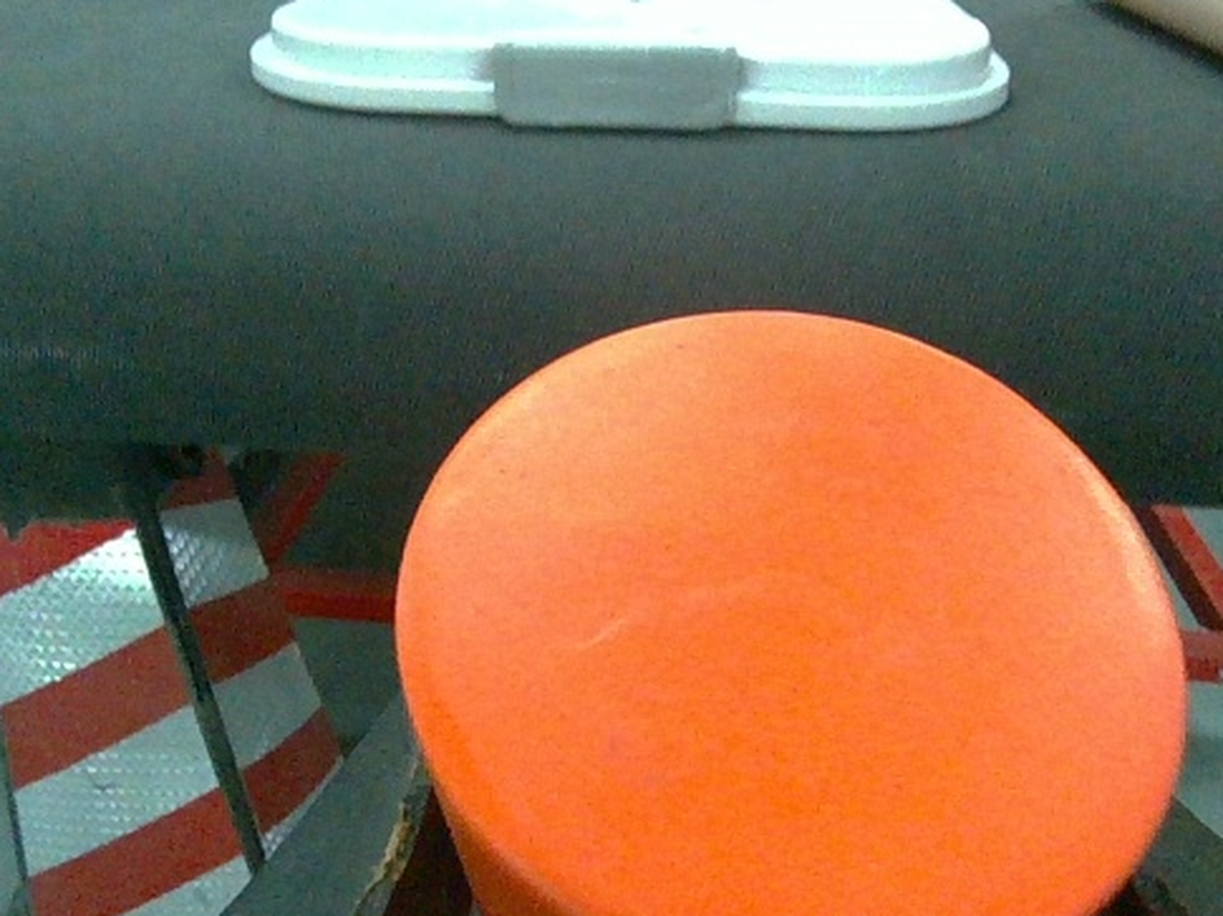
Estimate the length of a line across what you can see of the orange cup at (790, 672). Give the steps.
Real size ≈ 4.6 cm
Endpoints: (399, 672), (1183, 672)
Apparent size = 1183 − 399 = 784 px
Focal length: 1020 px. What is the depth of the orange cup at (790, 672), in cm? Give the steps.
Depth = focal length × real size / apparent size = 1020 × 4.6 / 784 = 6.0 cm
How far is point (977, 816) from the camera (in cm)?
5.6
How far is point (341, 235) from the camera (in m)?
0.234
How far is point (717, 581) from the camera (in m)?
0.061
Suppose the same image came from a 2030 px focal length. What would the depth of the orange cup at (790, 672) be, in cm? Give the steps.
Depth = focal length × real size / apparent size = 2030 × 4.6 / 784 = 11.9 cm
